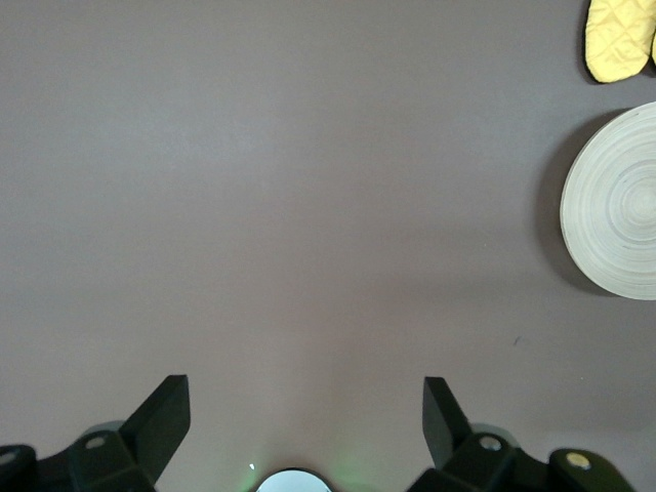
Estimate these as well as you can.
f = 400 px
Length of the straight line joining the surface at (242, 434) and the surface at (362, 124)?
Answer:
around 22.5 inches
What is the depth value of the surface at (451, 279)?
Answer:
around 25.8 inches
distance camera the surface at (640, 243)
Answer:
around 24.8 inches
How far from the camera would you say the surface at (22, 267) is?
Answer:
around 25.7 inches
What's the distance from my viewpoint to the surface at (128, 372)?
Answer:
around 27.1 inches
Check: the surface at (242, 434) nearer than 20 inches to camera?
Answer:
no
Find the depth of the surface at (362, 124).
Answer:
around 23.9 inches
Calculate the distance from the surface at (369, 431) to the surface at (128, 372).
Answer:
around 17.2 inches
